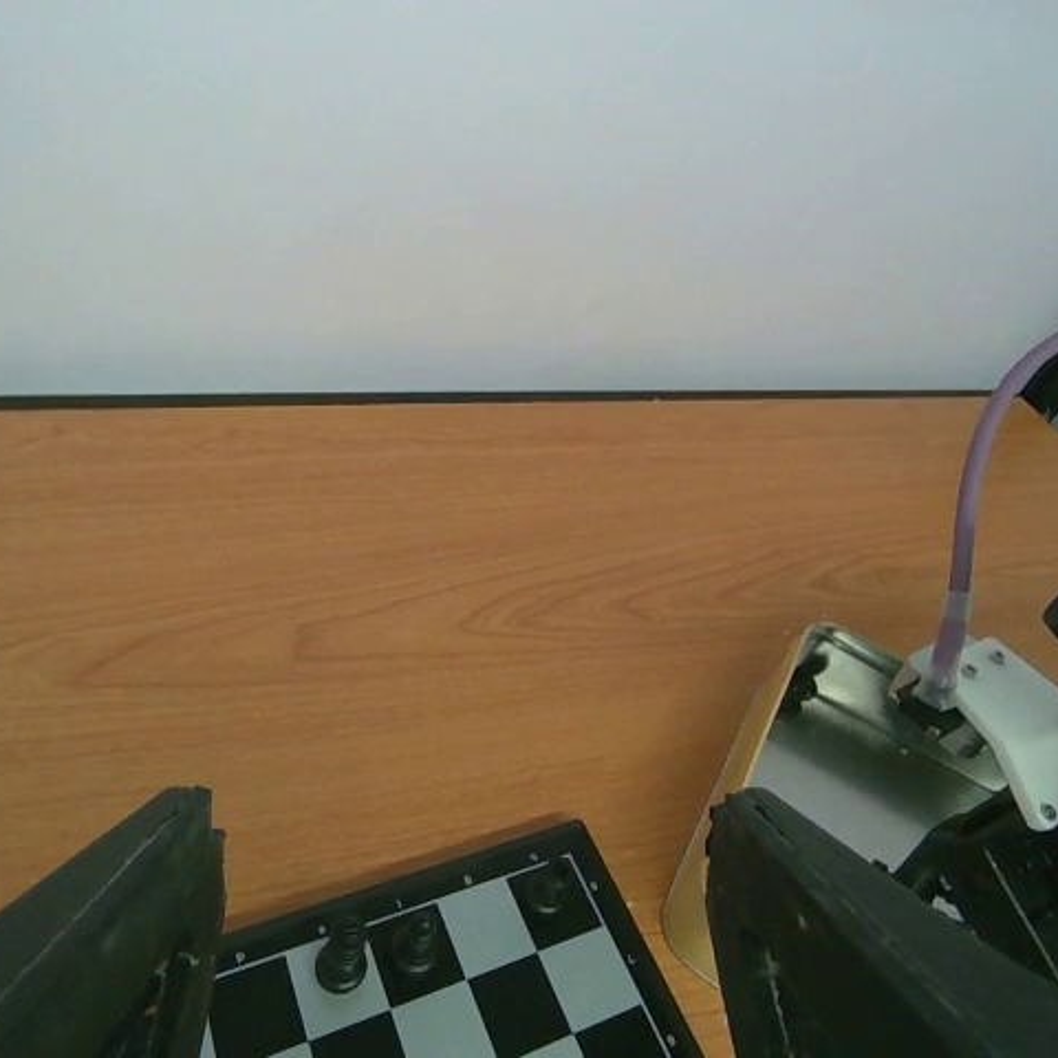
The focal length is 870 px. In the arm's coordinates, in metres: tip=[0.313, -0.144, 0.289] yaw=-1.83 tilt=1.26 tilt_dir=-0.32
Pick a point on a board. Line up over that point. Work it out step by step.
Board: at (474, 1003)
Going straight down, the gripper lands: below the image
Error right in the image ≈ 0.054 m
Error up in the image ≈ 0.070 m
Image right, in the arm's axes = (cos(yaw), sin(yaw)) = (cos(-1.83), sin(-1.83)) = (-0.256, -0.967)
Image up, in the arm's axes = (-sin(yaw), cos(yaw)) = (0.967, -0.256)
Move = error right × image right + error up × image up = 0.054 × (-0.256, -0.967) + 0.070 × (0.967, -0.256) = (0.054, -0.070) m
Goal = tip + move = (0.313, -0.144) + (0.054, -0.070) = (0.367, -0.214) m
Distance to move = √(0.054² + (-0.070)²) = 0.088 m
Lined up already (within 0.02 m)? 0.088 ≥ 0.02, so no
